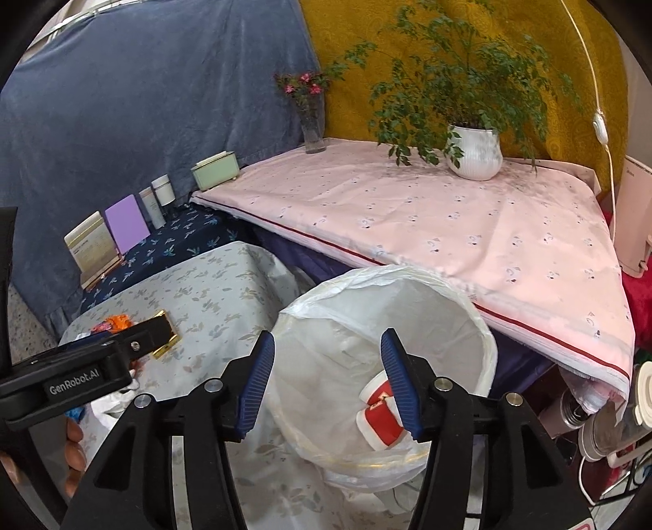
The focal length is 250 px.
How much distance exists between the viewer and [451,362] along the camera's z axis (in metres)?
0.308

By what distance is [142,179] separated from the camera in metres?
0.825

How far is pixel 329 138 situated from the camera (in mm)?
1154

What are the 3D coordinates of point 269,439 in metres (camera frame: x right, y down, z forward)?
(-0.056, 0.160, 0.201)

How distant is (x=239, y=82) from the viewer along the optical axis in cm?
85.1

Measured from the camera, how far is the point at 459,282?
0.907 ft

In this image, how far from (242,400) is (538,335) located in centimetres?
29.3

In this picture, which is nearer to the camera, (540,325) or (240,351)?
(540,325)

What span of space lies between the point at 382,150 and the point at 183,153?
0.846m

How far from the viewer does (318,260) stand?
76.1 cm

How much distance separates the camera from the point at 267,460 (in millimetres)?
184

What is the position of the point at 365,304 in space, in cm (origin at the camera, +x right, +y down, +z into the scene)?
(5.3, 4.3, 35.1)

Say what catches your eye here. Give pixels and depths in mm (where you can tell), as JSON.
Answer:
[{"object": "lined bin", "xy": [484, 347], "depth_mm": 211}, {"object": "mustard-yellow cloth", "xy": [551, 82]}, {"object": "red cups", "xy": [380, 419]}, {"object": "pink-sheeted table", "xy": [449, 219], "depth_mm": 396}, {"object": "dark blue drape", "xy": [143, 102], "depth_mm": 643}]

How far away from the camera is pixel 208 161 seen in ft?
2.771

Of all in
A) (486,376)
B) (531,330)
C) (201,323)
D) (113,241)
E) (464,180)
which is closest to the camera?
(486,376)

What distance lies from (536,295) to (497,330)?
2.66 inches

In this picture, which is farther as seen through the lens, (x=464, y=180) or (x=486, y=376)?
(x=464, y=180)

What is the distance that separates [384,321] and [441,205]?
10.09 inches
